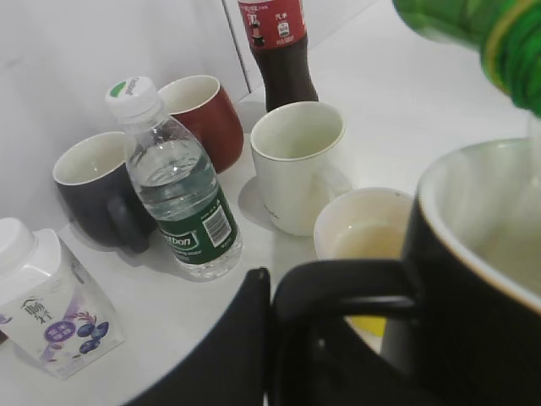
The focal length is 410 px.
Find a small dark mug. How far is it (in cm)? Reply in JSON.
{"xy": [94, 190], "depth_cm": 35.2}
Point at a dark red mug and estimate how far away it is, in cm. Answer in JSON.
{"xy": [204, 114], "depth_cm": 42.2}
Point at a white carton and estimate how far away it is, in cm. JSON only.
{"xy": [42, 299], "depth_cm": 27.0}
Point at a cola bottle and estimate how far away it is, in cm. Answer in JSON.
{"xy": [279, 46], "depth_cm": 40.6}
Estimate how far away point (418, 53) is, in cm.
55.6
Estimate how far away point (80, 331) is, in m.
0.298
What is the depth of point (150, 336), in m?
0.325
